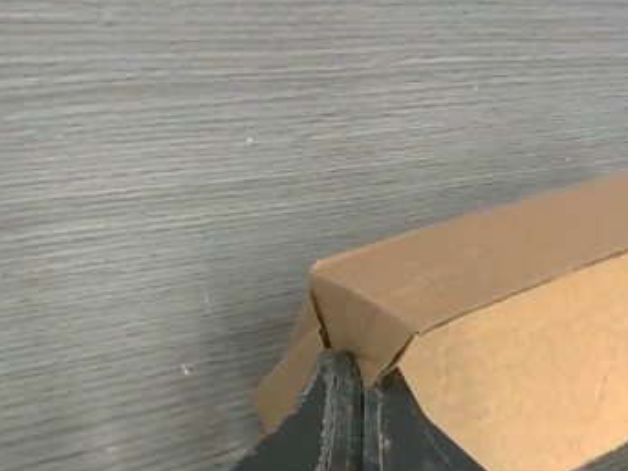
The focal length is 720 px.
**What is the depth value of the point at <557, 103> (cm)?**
32.4

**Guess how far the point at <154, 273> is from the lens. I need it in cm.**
23.8

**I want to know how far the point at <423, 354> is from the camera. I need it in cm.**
15.2

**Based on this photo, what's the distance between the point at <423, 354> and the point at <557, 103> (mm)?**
211

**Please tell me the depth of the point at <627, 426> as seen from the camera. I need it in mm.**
164

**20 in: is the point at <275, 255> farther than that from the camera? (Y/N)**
N

